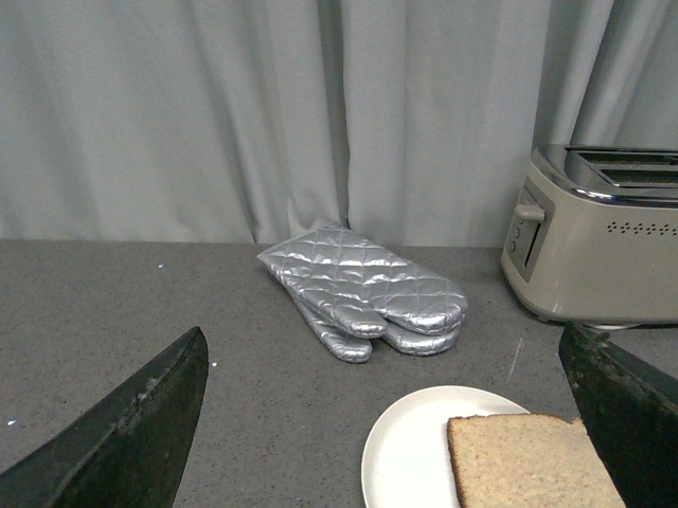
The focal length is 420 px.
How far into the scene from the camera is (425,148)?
0.603m

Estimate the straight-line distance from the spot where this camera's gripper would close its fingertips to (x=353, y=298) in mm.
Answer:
415

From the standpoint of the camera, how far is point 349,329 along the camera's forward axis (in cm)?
45.8

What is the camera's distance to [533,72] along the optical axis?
53.7cm

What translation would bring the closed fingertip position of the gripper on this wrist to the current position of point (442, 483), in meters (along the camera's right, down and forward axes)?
(0.079, 0.175, 0.262)

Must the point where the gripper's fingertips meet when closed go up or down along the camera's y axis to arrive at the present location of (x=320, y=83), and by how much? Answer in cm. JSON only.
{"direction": "up", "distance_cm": 24.5}

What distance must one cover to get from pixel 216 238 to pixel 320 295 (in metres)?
0.256

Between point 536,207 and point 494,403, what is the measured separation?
227 millimetres

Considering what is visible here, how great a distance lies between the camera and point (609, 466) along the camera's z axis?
0.274 feet

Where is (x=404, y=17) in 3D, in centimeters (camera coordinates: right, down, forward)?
(7.8, -28.9, 49.9)

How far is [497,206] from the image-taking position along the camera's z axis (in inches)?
25.32

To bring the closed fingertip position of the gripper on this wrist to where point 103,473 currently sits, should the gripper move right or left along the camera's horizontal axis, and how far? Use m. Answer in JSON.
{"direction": "left", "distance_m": 0.045}

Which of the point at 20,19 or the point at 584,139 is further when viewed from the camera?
the point at 584,139

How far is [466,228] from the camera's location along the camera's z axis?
67.1 cm

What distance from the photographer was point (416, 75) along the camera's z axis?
550 mm

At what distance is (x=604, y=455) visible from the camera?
3.33 inches

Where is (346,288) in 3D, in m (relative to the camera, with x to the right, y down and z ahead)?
(0.010, 0.036, 0.534)

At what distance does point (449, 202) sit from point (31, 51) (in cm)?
60.0

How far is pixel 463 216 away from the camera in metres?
0.660

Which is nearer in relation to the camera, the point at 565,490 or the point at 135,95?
the point at 565,490

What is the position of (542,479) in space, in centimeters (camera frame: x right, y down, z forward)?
(17.3, 18.6, 35.4)

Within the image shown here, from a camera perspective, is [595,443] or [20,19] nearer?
[595,443]

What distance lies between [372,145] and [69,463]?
1.823 feet

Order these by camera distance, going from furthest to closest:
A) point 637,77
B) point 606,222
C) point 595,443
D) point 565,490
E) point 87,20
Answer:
1. point 637,77
2. point 87,20
3. point 606,222
4. point 565,490
5. point 595,443

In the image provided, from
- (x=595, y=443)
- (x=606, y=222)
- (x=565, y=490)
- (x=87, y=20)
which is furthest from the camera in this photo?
(x=87, y=20)

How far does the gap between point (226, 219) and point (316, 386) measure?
0.328 meters

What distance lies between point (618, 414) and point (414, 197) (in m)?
0.584
